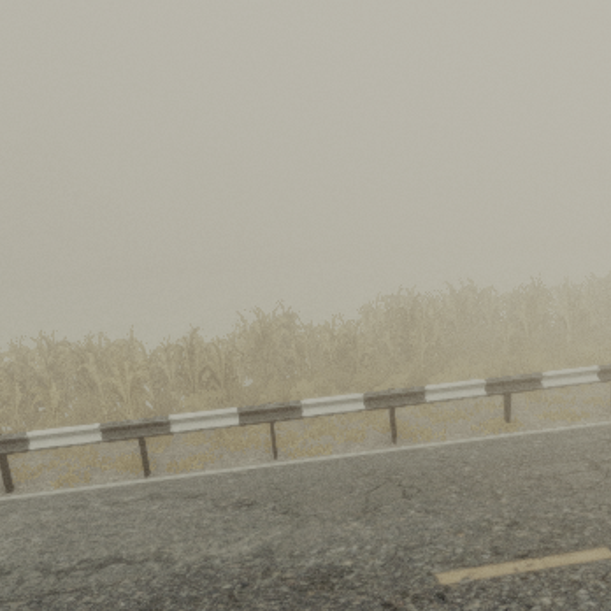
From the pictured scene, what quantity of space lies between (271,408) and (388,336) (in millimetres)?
5937

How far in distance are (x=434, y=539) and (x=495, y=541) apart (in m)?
0.64

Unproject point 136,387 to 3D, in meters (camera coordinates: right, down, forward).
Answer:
(-3.16, 1.63, 10.87)

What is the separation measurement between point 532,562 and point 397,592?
138cm

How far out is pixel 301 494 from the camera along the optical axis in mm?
7198

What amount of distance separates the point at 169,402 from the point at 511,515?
8.47 metres

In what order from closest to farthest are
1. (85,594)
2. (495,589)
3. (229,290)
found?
(495,589)
(85,594)
(229,290)

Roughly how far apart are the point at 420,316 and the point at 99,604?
10803 millimetres

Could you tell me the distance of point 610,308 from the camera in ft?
51.9

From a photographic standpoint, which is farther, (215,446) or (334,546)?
(215,446)

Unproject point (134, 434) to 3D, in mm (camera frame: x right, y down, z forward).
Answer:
(-2540, 2001, 8555)

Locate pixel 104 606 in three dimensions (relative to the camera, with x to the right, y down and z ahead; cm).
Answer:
(-187, 285, 518)

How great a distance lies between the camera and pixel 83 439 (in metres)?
8.52

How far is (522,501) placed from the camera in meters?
6.28

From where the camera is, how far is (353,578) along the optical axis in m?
5.14

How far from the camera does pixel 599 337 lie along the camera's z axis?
15422 mm

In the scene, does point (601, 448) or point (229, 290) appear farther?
point (229, 290)

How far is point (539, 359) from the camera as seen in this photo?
1145cm

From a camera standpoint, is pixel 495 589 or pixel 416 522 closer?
pixel 495 589

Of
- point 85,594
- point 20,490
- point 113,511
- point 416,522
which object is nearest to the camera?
point 85,594
